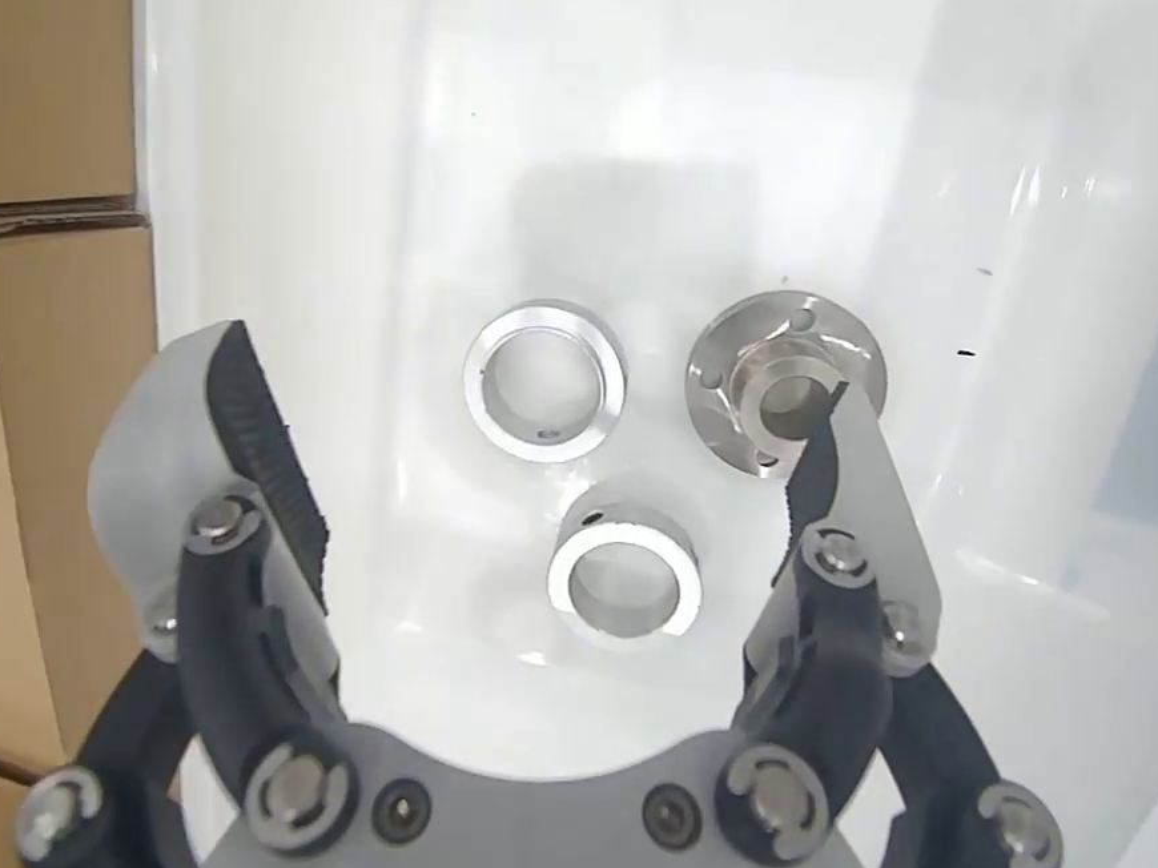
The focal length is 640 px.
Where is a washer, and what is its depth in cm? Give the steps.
Pixel: (559, 435)
Endpoints: (463, 381), (626, 381)
Span in pixels = 626 - 463 = 163 px
Actual span ~ 5.0 cm
Depth = focal length * actual span / span in pixels = 640 * 5.0 / 163 = 19.6 cm
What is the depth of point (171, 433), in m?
0.093
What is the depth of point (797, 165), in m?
0.177
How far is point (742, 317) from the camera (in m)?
0.184
